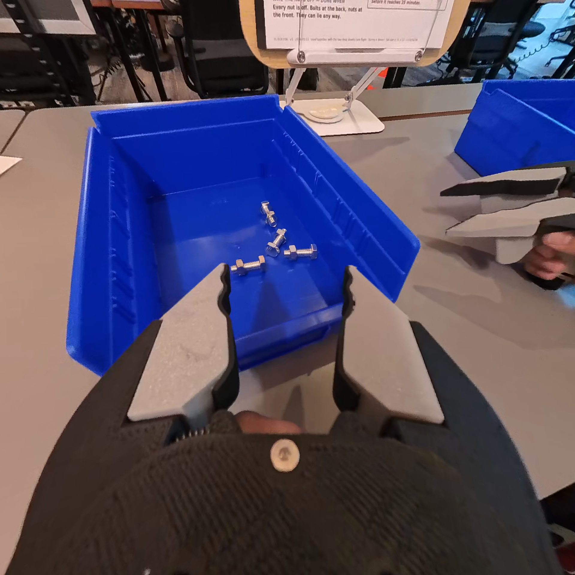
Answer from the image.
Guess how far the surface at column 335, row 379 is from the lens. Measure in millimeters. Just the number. 76
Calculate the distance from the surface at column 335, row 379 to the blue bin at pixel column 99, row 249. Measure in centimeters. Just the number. 18.1
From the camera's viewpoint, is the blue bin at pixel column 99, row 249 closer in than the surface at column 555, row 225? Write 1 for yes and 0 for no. 1
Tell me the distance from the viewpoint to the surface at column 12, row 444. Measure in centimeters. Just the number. 17.6
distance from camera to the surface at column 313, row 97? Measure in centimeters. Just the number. 56.8
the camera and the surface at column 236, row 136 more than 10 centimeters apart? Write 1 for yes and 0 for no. 1
